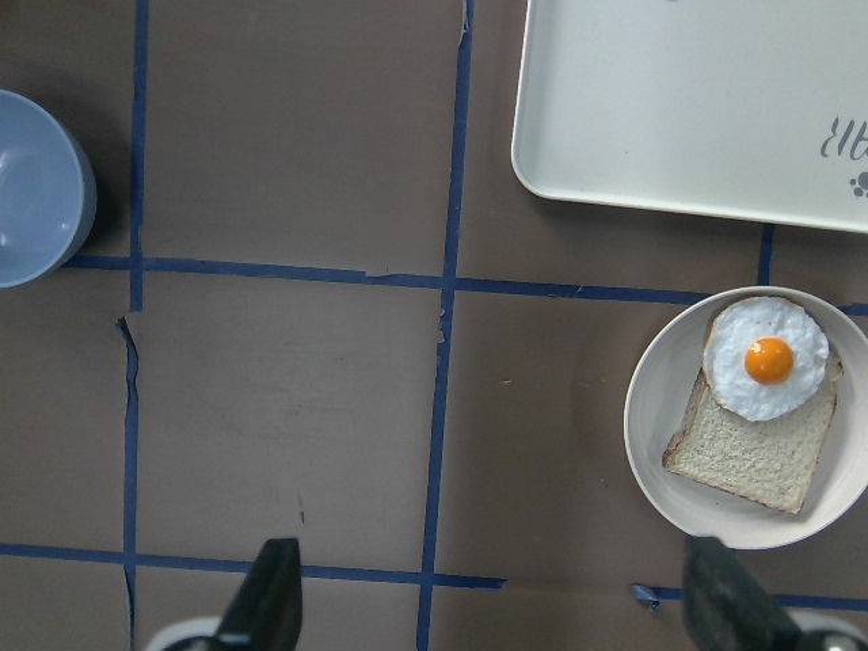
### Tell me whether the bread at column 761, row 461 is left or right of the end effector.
I'm going with right.

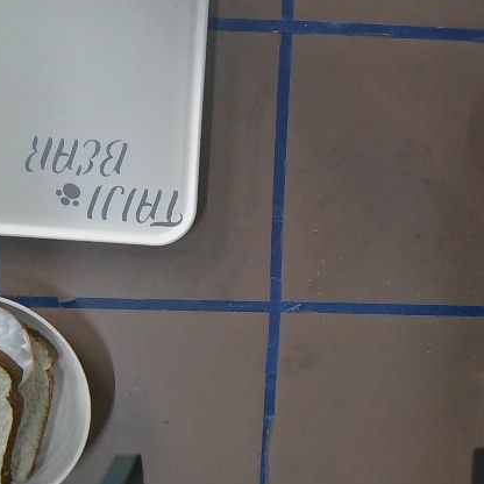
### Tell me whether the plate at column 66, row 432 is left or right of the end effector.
I'm going with left.

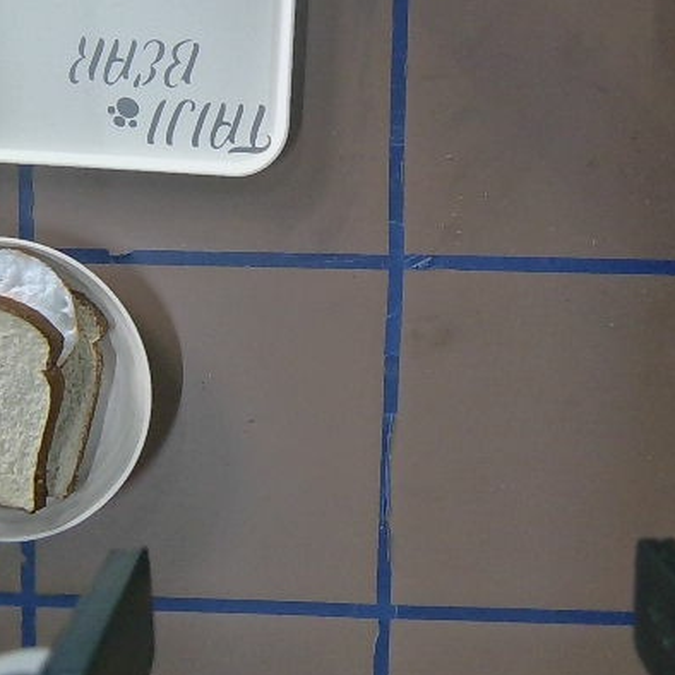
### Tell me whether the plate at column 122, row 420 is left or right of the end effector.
I'm going with left.

